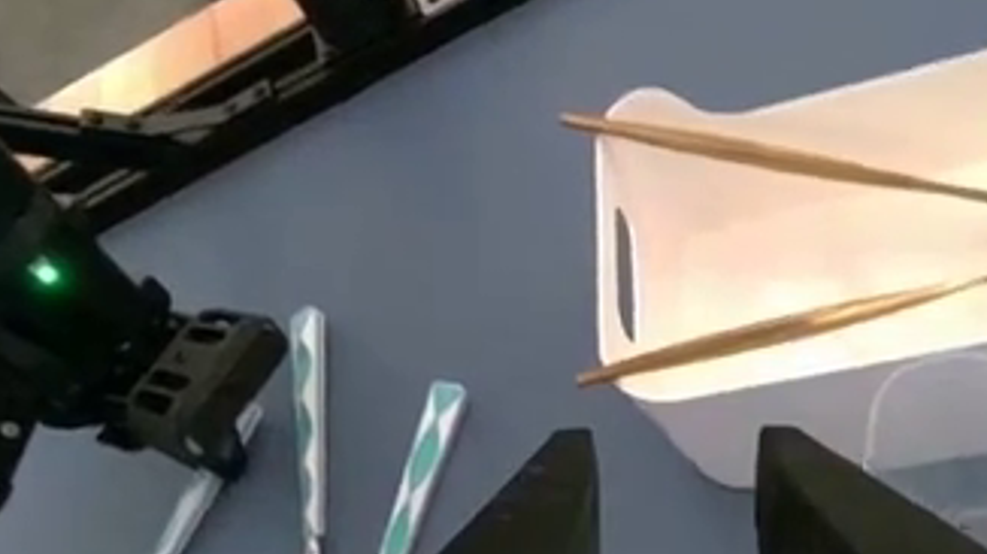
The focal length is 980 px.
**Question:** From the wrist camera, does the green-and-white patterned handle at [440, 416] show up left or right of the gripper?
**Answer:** left

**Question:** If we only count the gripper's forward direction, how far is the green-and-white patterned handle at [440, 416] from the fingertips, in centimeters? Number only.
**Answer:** 27.9

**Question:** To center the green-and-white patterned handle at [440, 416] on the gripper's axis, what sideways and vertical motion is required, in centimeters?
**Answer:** 6.4 to the left, then 12.5 down

